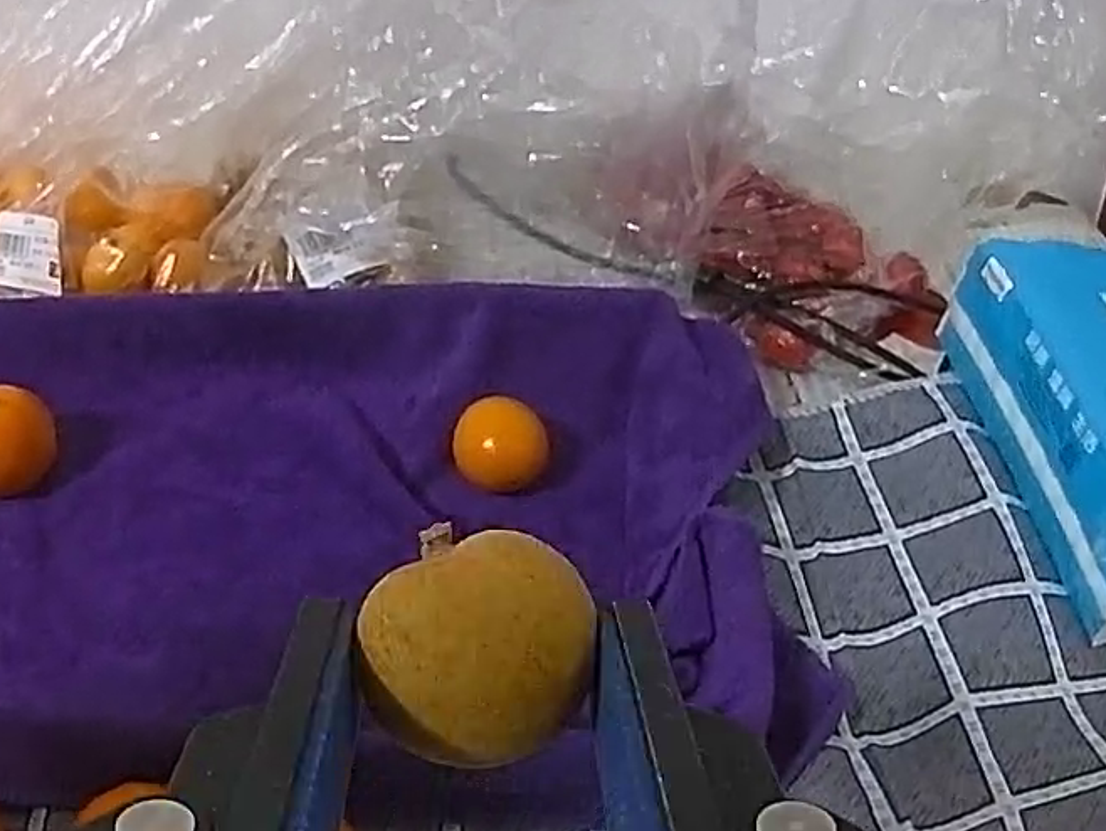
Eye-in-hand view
In this image, would the purple cloth at pixel 254,448 be right or left of the yellow fruit at pixel 478,638? left
The purple cloth at pixel 254,448 doesn't move, so does the yellow fruit at pixel 478,638 have to travel farther from the camera or closer to the camera to get to it? farther
Is the yellow fruit at pixel 478,638 narrow enough to fit between gripper fingers opened all the way to 0.04 m? Write 1 for yes and 0 for no. 1
